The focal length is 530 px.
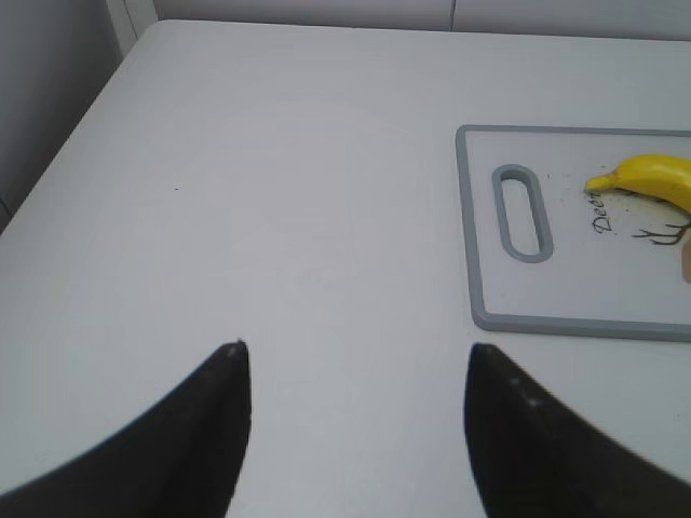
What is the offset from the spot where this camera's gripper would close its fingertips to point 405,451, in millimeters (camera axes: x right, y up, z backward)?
(33, -95, -205)

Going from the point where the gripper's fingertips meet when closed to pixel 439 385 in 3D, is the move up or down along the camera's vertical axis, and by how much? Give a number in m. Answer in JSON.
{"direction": "down", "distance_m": 0.062}

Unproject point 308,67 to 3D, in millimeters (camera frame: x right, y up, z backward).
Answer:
(-45, 199, -599)

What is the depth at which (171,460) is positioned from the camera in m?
0.083

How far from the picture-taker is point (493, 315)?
37.6 centimetres

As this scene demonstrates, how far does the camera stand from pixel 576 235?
16.77 inches

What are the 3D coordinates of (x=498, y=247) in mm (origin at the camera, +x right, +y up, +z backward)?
(119, -3, -420)

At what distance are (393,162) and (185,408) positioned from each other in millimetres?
422

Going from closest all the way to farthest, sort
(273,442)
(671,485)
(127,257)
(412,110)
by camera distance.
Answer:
1. (671,485)
2. (273,442)
3. (127,257)
4. (412,110)

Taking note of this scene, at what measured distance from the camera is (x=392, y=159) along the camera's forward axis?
49.6 centimetres

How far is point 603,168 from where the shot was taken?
475mm

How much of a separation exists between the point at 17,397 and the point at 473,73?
51.1 centimetres

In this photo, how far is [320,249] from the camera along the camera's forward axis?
0.428 metres

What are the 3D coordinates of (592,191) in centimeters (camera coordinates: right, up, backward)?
(20.9, 4.5, -45.6)

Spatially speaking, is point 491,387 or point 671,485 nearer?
point 671,485

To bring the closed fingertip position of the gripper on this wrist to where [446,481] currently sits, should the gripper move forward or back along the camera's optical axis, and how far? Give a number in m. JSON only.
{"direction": "forward", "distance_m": 0.194}

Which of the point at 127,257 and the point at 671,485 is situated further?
the point at 127,257

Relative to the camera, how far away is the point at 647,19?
623 mm

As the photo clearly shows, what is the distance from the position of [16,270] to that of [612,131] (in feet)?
1.754

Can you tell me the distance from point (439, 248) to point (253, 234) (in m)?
0.154

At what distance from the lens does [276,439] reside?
331mm

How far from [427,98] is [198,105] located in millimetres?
240

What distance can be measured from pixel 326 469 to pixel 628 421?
0.191m

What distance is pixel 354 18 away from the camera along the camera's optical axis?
67.2 centimetres

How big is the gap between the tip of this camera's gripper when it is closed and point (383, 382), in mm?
242

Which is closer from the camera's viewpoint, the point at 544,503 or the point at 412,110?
the point at 544,503

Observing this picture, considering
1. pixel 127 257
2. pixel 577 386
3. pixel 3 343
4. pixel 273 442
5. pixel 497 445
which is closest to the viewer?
pixel 497 445
